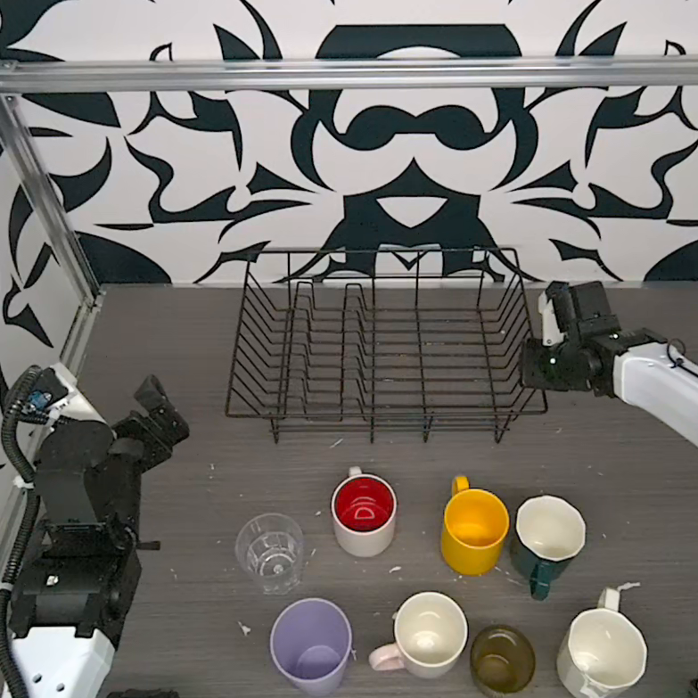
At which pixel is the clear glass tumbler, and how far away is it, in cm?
(269, 550), 91.0 cm
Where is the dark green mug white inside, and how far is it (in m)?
(552, 528), 0.854 m
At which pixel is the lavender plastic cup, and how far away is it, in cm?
(310, 644), 83.6 cm
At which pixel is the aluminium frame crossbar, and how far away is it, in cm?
(1, 76), 94.8 cm
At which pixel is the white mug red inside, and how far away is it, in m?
(363, 506), 0.937 m
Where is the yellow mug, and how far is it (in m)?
(475, 525), 0.914 m
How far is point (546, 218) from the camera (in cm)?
117.0
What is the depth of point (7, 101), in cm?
97.3
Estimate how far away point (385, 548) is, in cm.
90.9
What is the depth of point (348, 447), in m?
1.032
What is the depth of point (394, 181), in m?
1.116
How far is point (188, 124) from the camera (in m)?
1.029
